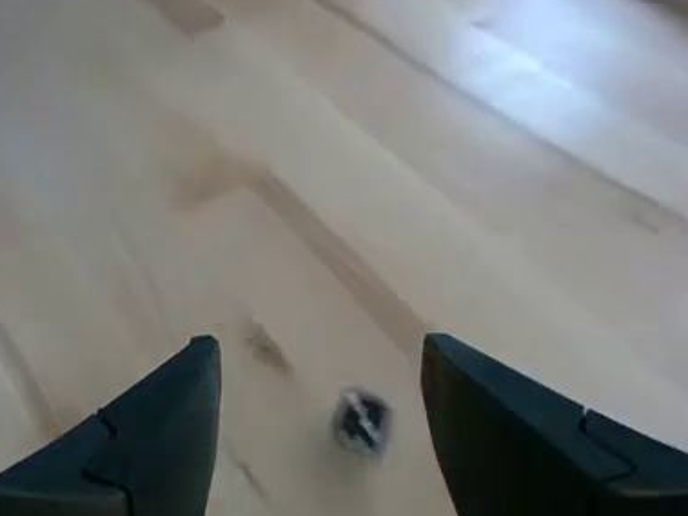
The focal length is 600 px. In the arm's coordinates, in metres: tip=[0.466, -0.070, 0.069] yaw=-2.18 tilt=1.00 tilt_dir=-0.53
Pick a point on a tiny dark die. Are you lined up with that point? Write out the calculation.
Tiny dark die: pixel (362, 420)
Where the gripper would land if lowered straight down: (347, 489)
Error right in the image ≈ 0.006 m
Error up in the image ≈ 0.020 m
Image right, in the arm's axes = (cos(yaw), sin(yaw)) = (cos(-2.18), sin(-2.18)) = (-0.572, -0.820)
Image up, in the arm's axes = (-sin(yaw), cos(yaw)) = (0.820, -0.572)
Move = error right × image right + error up × image up = 0.006 × (-0.572, -0.820) + 0.020 × (0.820, -0.572) = (0.013, -0.016) m
New position = tip + move = (0.466, -0.070) + (0.013, -0.016) = (0.479, -0.086) m
Length of the move = √(0.013² + (-0.016)²) = 0.021 m
Lined up (within 0.02 m)? 0.021 ≥ 0.02, so no
